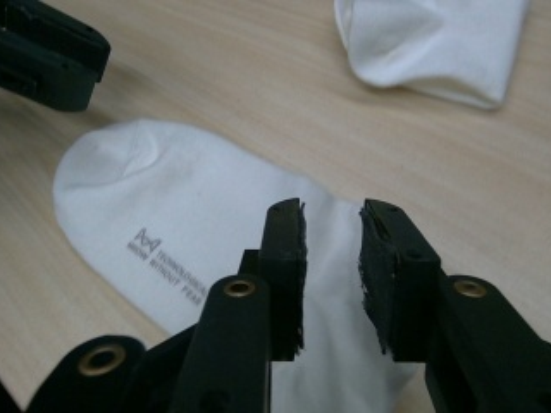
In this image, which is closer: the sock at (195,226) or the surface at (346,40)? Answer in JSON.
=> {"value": "sock at (195,226)"}
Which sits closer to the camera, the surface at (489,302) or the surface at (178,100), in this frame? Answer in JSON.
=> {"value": "surface at (489,302)"}
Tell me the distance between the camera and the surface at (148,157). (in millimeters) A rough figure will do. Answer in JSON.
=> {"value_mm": 182}
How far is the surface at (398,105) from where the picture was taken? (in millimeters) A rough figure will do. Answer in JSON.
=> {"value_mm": 180}
